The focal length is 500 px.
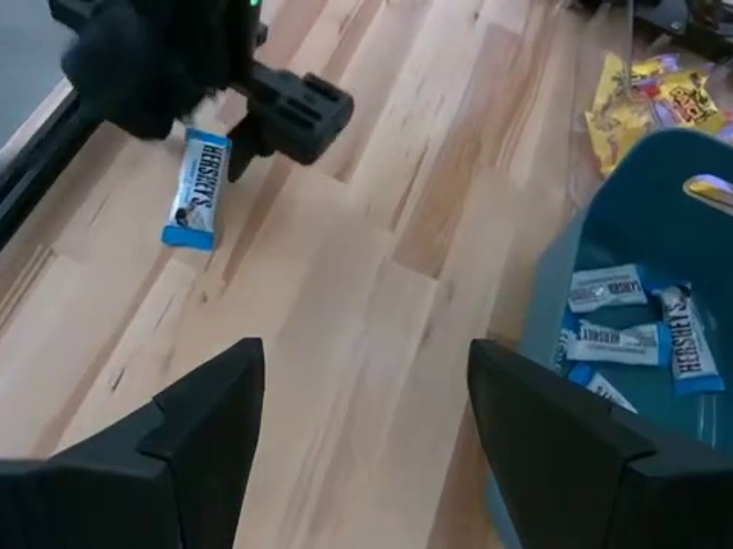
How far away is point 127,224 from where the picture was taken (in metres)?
0.324

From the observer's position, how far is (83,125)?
13.09 inches

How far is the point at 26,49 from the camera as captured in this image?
1324 millimetres

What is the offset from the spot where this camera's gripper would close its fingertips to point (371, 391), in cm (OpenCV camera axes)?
(0.2, 5.7, 21.6)

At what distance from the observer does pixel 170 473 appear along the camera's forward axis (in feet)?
0.181

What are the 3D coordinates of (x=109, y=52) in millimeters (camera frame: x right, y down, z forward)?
(-115, -100, 212)

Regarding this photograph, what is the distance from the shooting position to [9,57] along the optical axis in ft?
4.273

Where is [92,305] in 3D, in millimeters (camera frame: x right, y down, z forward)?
(-174, 20, 299)

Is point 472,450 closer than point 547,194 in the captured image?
Yes

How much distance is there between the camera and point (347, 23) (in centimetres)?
44.6

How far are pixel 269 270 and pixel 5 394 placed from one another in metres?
0.174

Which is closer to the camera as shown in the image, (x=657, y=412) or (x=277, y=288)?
(x=277, y=288)

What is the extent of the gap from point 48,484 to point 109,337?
11.65 inches

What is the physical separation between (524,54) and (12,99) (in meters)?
1.373

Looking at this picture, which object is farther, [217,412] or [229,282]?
[229,282]

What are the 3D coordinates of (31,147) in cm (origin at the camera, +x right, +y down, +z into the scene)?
(-22.3, -8.5, 31.0)

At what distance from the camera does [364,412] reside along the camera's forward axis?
0.319m

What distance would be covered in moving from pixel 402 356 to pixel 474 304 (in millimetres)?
70

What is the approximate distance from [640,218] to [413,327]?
7.24 inches

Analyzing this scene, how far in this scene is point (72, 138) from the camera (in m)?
0.326

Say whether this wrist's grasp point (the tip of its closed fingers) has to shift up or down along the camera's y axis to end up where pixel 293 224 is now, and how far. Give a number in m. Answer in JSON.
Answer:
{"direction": "up", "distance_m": 0.056}

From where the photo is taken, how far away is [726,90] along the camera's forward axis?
0.533m

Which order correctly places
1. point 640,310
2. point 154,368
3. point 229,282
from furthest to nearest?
point 640,310, point 229,282, point 154,368

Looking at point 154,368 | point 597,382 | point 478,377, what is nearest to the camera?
point 478,377

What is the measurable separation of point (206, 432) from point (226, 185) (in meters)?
0.311

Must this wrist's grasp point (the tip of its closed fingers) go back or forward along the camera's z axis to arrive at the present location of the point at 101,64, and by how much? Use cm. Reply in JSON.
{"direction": "forward", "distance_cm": 10.3}

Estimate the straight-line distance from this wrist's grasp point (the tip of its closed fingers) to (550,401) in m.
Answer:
0.042
